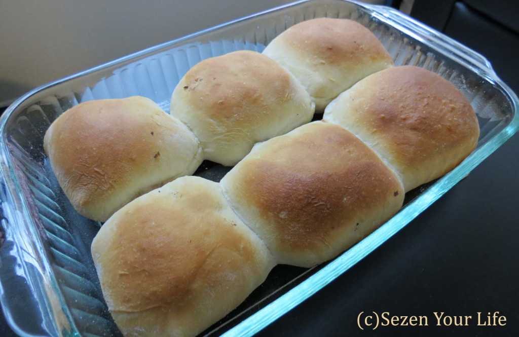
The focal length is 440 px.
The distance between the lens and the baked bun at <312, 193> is 22.6 centimeters.
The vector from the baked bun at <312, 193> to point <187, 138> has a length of 8.6 centimeters.
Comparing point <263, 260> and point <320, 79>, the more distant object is point <320, 79>.
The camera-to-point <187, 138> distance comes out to 26.3 centimeters.
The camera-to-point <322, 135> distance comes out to 25.3 centimeters.
